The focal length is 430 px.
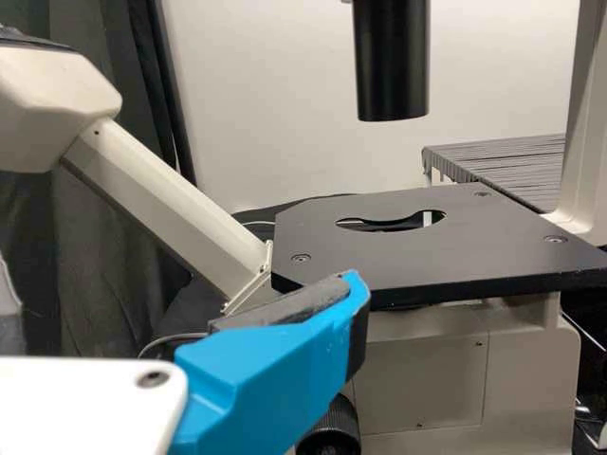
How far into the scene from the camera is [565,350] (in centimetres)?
25.9

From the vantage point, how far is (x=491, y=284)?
0.199 meters
